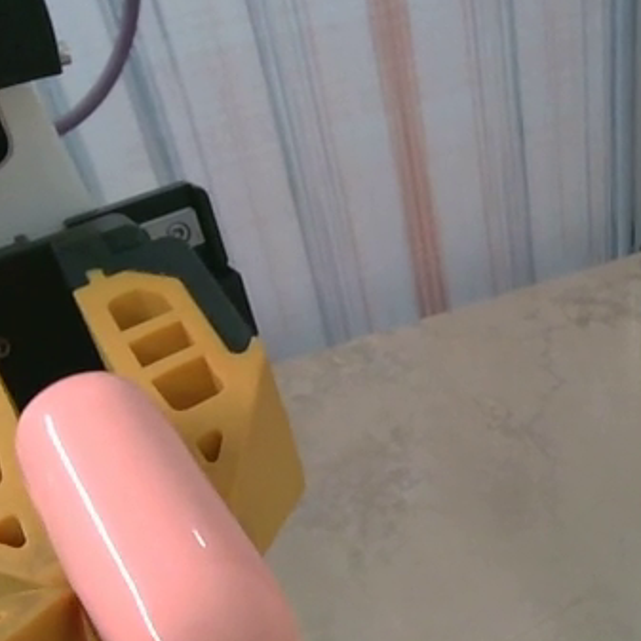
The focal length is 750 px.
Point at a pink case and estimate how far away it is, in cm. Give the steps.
Pixel: (187, 607)
Edges: (91, 615), (245, 538)
Apparent size = √((245 - 91)² + (615 - 538)²) = 172 px
Real size ≈ 2.0 cm
Distance = focal length · real size / apparent size = 750 · 2.0 / 172 = 8.7 cm
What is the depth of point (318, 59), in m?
0.67
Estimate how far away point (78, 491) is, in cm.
9.5
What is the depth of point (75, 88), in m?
0.62
